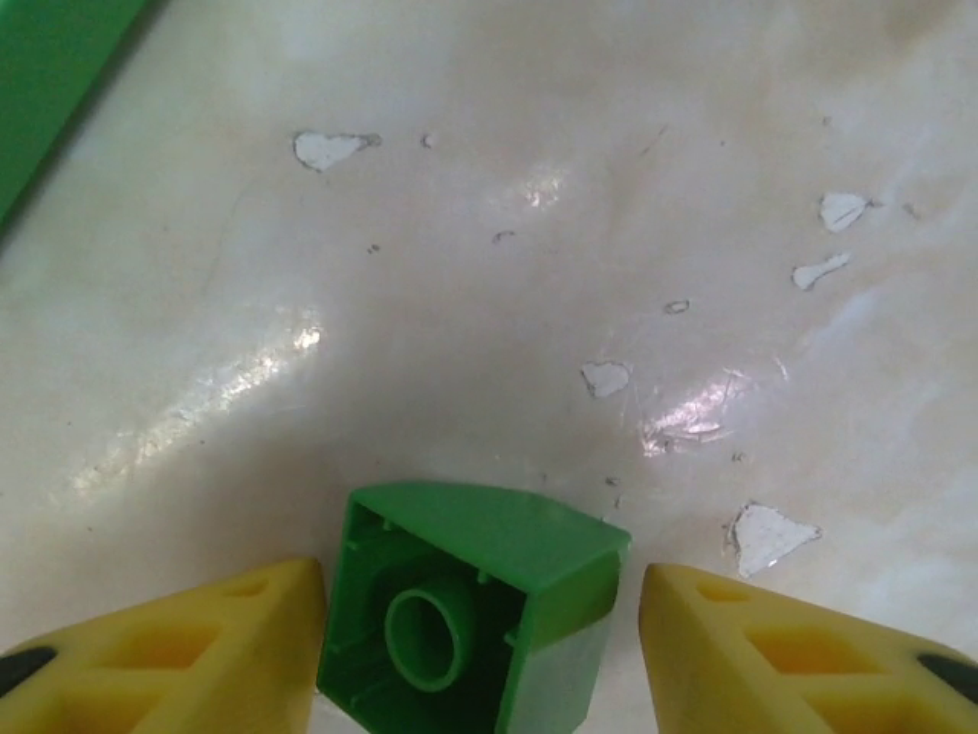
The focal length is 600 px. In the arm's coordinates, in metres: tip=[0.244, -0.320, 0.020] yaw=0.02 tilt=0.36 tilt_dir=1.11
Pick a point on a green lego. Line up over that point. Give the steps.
Green lego: pixel (474, 600)
Where the gripper would land: (484, 591)
Gap right in the image: about -0.004 m
Gap up in the image: about 0.005 m
Image right, in the arm's axes = (cos(yaw), sin(yaw)) = (cos(0.02), sin(0.02)) = (1.000, 0.020)
Image up, in the arm's axes = (-sin(yaw), cos(yaw)) = (-0.020, 1.000)
Move = gap right * image right + gap up * image up = -0.004 * (1.000, 0.020) + 0.005 * (-0.020, 1.000) = (-0.004, 0.005) m
Goal = tip + move = (0.244, -0.320) + (-0.004, 0.005) = (0.240, -0.315) m
Length of the move = sqrt((-0.004)^2 + 0.005^2) = 0.006 m
Already lined up (within 0.02 m)? 0.006 < 0.02, so yes
